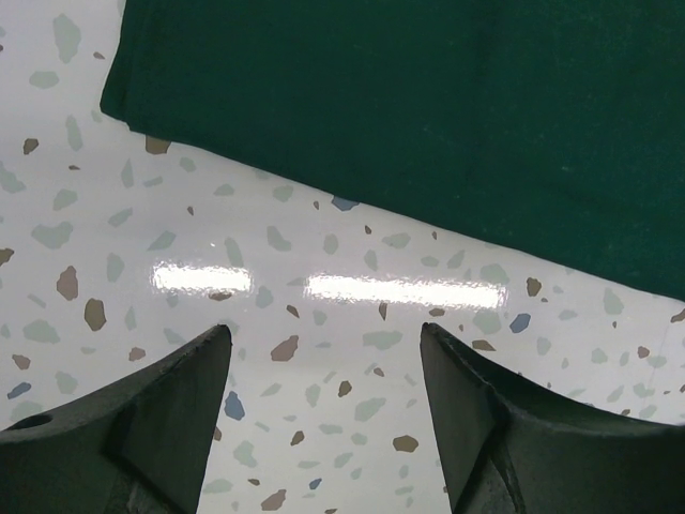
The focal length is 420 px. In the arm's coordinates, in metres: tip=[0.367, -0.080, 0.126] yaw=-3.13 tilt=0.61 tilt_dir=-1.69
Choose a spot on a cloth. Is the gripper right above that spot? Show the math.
Cloth: at (517, 123)
Going straight down, the gripper lands at: (316, 259)
Gap right in the picture ≈ 0.116 m
Gap up in the picture ≈ 0.081 m
Picture right, in the arm's axes = (cos(yaw), sin(yaw)) = (cos(-3.13), sin(-3.13)) = (-1.000, -0.012)
Picture up, in the arm's axes = (-sin(yaw), cos(yaw)) = (0.012, -1.000)
Move = gap right * picture right + gap up * picture up = 0.116 * (-1.000, -0.012) + 0.081 * (0.012, -1.000) = (-0.115, -0.082) m
Goal = tip + move = (0.367, -0.080) + (-0.115, -0.082) = (0.252, -0.162) m
Distance to move = sqrt((-0.115)^2 + (-0.082)^2) = 0.141 m
Lined up (within 0.02 m)? 0.141 >= 0.02, so no
